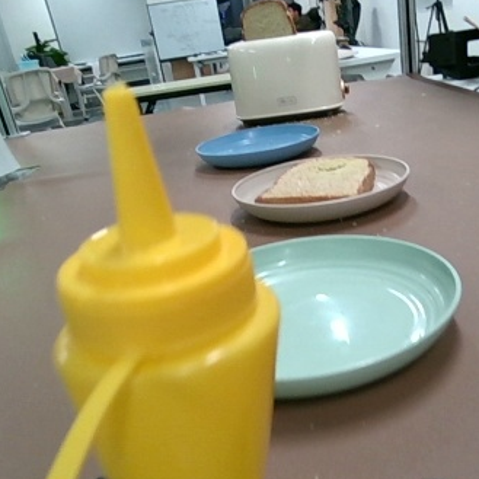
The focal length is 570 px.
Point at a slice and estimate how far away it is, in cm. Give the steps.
Location: (335, 176)
Opposite edges: (272, 185), (375, 173)
Size in pixels = sqrt((375 - 272)^2 + (185 - 173)^2) = 104 px
Actual size: about 11.7 cm
Depth = focal length * actual size / size in pixels = 570 * 11.7 / 104 = 64.1 cm
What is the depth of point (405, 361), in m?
0.304
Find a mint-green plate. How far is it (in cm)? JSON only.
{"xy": [367, 303], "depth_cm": 38.8}
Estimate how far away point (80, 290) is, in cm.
9.8
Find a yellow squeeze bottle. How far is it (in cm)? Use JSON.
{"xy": [160, 290], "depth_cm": 9.7}
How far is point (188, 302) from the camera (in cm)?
9.8
